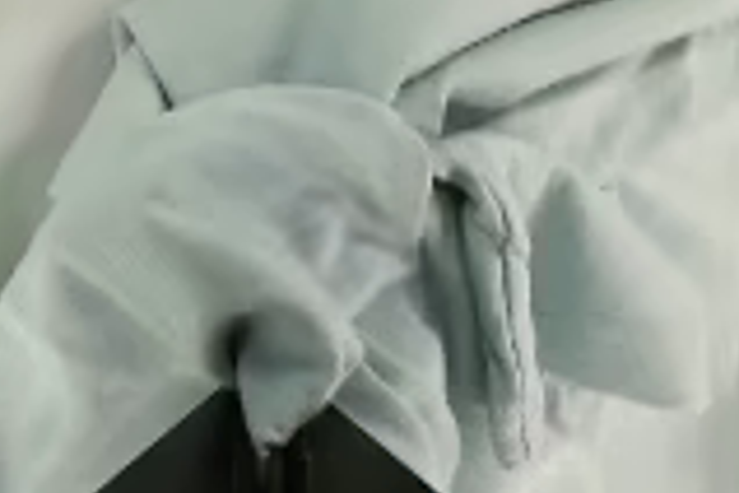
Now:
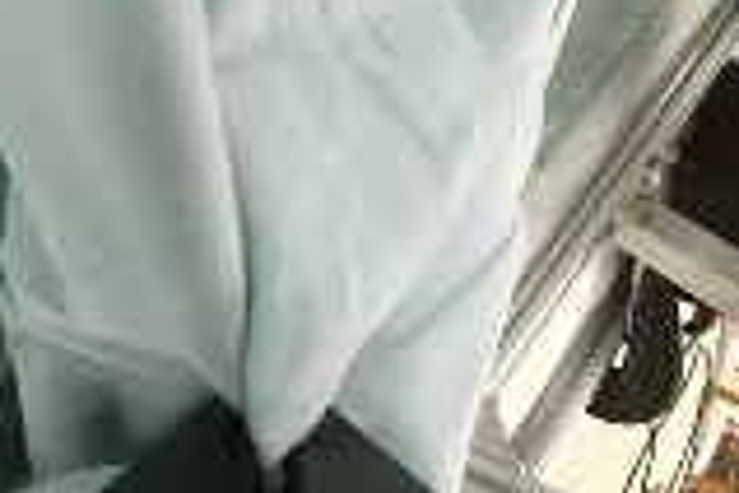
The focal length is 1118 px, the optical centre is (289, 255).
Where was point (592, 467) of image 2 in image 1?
out of view
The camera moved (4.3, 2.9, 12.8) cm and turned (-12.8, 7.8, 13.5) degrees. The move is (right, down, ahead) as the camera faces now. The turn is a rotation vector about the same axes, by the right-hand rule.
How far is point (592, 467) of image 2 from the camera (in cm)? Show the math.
Match in image 1: out of view, so can't triangulate
Estimated depth ≈ 76.2 cm
